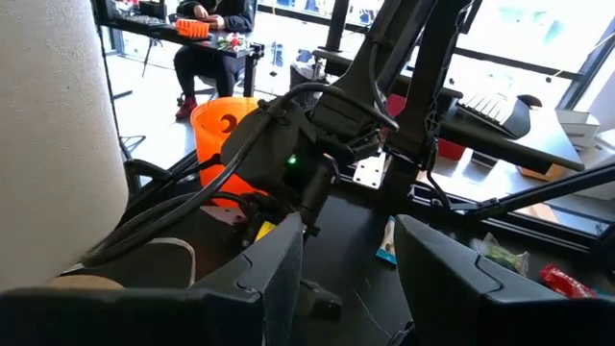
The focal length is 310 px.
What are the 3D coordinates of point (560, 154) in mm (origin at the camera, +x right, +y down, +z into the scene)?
(637, -55, 783)

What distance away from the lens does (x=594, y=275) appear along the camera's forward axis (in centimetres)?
50.1

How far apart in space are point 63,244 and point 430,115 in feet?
1.539

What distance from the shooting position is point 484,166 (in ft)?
9.186

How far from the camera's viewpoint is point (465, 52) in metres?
2.957

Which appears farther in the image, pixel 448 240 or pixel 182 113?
pixel 182 113

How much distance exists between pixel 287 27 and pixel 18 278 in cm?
350.4

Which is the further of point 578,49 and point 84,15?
point 578,49

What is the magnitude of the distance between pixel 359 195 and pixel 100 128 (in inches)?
18.24

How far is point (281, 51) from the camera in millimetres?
3355

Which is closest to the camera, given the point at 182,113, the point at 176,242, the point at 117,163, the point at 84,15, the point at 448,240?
the point at 448,240

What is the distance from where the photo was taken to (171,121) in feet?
8.410

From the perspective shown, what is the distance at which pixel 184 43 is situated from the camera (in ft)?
5.769

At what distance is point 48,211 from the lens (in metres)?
0.134

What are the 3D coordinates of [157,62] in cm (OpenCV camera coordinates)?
(-167.1, -123.5, 337.5)

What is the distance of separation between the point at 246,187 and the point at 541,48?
336.7 cm

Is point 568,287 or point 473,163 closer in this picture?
point 568,287

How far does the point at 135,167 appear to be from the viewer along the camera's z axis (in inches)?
19.08

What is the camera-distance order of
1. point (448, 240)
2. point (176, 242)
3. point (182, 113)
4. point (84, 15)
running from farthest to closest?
point (182, 113)
point (176, 242)
point (84, 15)
point (448, 240)

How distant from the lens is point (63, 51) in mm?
127

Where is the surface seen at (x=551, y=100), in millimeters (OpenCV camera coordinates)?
(2286, -718, 2921)

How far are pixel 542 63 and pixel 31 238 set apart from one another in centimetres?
363.3

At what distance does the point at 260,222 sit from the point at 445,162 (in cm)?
270.3
